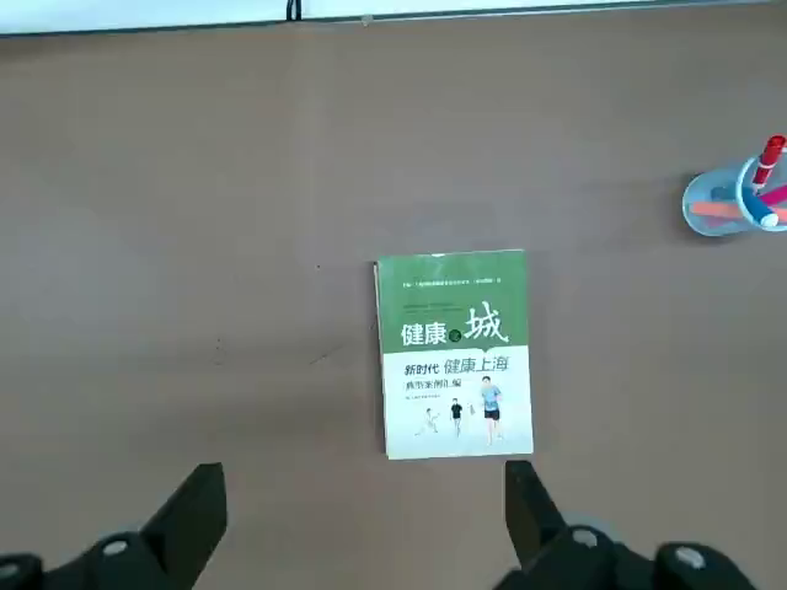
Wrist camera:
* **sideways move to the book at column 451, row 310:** Right 7.4 cm
